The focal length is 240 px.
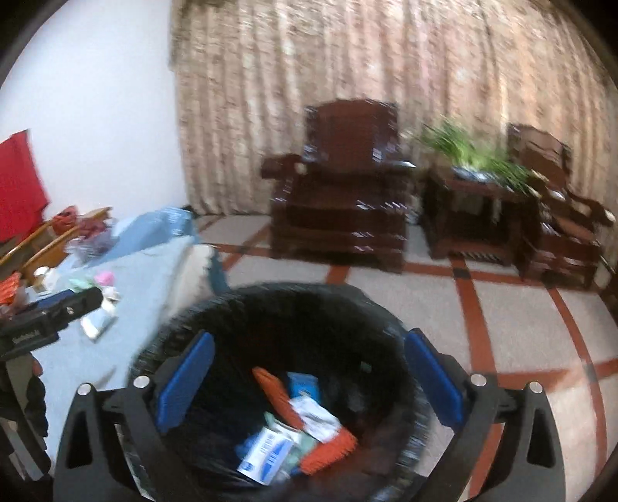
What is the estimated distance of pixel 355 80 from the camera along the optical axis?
1396 mm

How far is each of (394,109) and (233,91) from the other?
4.902 ft

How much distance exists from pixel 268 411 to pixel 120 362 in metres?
0.288

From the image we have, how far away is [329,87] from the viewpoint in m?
1.477

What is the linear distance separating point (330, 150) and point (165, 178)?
1748mm

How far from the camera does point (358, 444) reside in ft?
0.954

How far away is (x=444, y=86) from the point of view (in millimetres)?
1166

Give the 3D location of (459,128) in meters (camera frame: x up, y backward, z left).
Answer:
(0.838, -1.081, -0.932)

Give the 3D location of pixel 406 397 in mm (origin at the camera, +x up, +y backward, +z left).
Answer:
(-134, -194, -97)

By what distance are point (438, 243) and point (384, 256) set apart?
1.239ft

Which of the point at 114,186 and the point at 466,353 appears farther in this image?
the point at 114,186

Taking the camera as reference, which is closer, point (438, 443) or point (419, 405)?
point (419, 405)

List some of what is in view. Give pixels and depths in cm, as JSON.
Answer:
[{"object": "blue-and-white box", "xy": [267, 452], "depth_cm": 29.6}, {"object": "black-lined trash bin", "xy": [293, 304], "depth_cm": 33.3}]

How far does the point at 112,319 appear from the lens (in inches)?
12.88

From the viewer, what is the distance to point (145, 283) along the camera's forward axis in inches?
16.64

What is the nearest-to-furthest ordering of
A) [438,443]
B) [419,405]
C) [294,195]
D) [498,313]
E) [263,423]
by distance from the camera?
1. [419,405]
2. [263,423]
3. [438,443]
4. [498,313]
5. [294,195]

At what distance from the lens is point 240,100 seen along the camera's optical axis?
5.827ft

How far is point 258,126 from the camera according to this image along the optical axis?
6.188 ft
